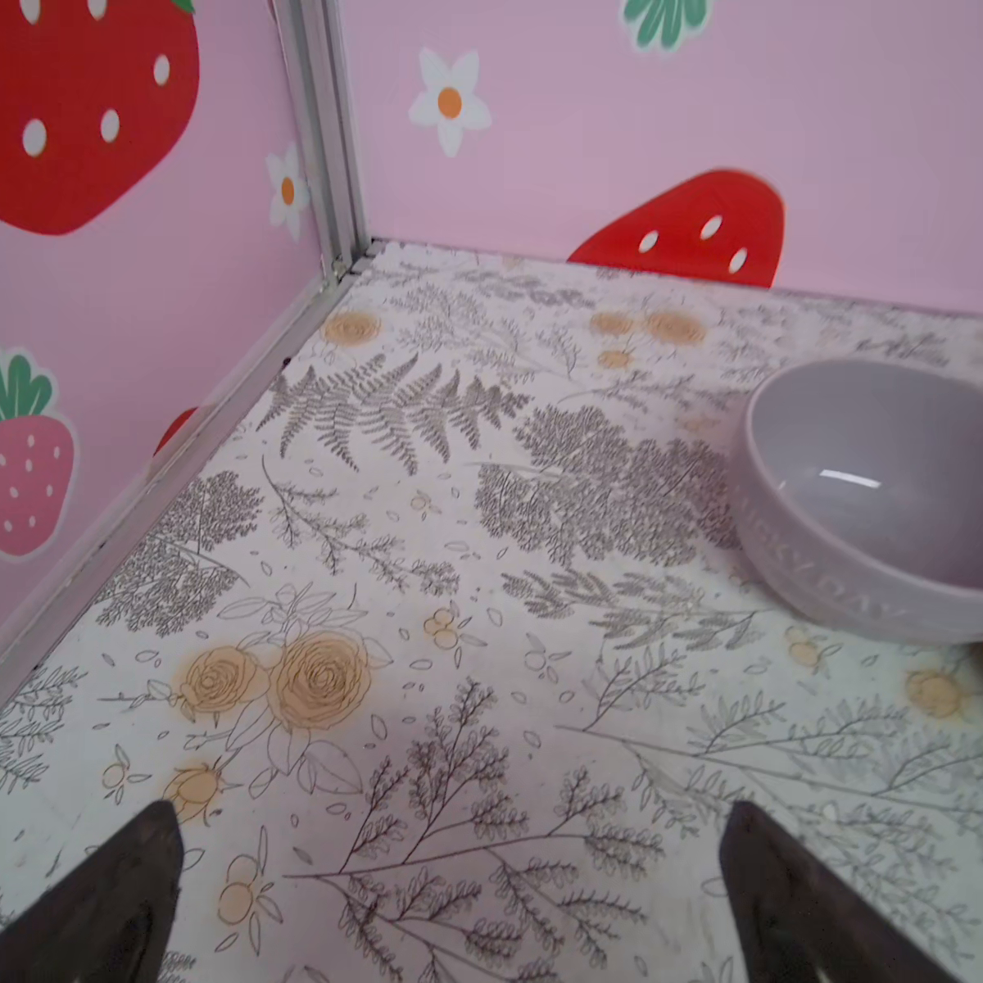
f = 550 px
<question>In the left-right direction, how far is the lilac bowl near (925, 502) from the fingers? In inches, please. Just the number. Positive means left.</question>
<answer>-8.2</answer>
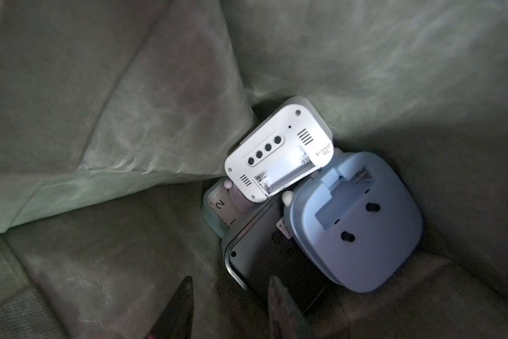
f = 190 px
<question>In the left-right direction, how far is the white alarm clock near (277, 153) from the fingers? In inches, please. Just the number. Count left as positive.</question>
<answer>-1.5</answer>
